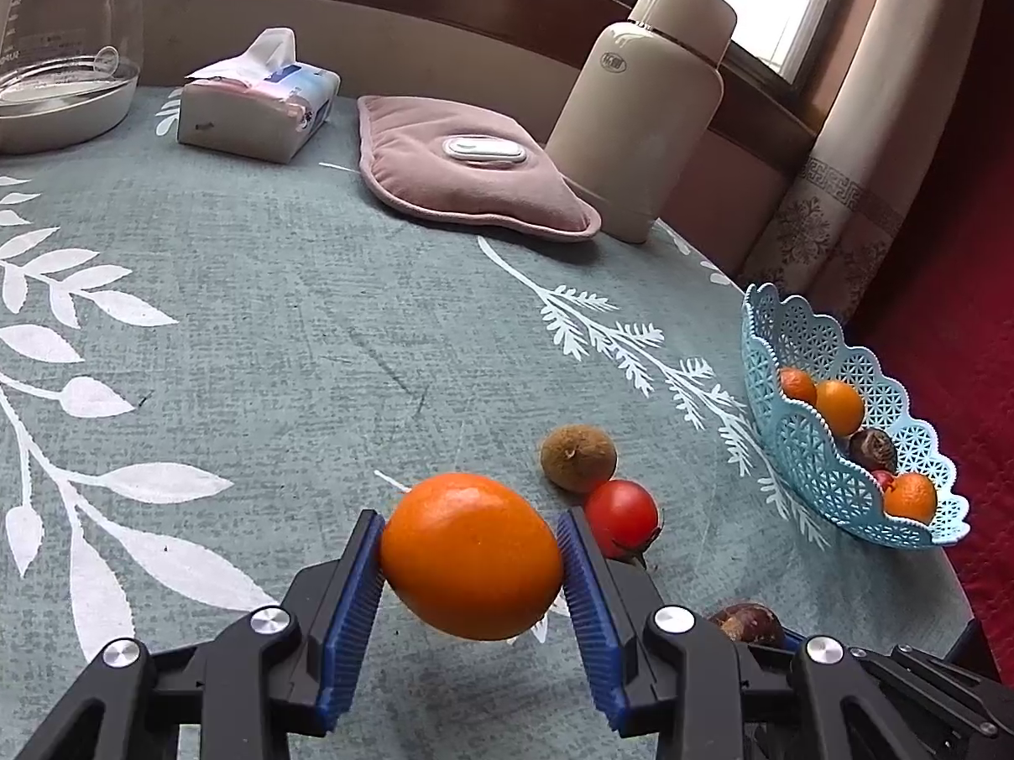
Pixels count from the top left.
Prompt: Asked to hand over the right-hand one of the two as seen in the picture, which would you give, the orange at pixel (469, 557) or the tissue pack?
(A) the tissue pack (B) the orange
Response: (B)

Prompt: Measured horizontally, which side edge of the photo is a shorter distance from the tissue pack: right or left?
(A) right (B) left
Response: (B)

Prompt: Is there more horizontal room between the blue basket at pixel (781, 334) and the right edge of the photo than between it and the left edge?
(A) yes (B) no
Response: (B)

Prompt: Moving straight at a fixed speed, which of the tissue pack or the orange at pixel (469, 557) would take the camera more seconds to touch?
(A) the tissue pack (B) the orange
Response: (A)

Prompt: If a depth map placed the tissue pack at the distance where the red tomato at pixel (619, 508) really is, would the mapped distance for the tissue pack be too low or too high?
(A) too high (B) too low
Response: (B)

